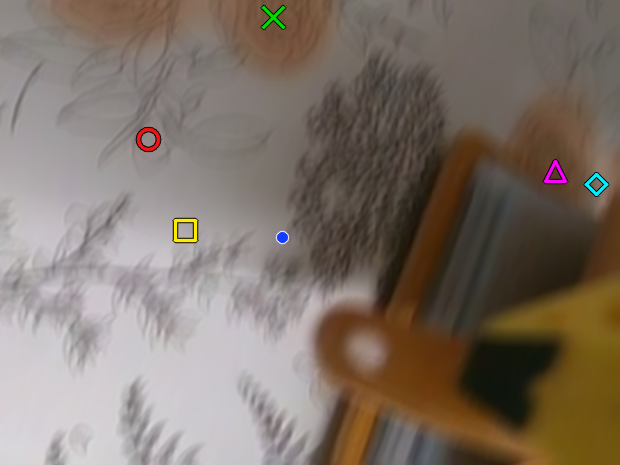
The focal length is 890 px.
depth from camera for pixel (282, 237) It's 20.5 centimetres away.
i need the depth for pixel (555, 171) I'd estimate 26.5 centimetres.
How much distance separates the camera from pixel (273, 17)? About 19.2 centimetres.
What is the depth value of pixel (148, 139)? Depth: 17.7 centimetres.
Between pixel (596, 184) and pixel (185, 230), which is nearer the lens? pixel (185, 230)
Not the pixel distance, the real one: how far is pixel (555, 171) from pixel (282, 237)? Approximately 9.8 centimetres.
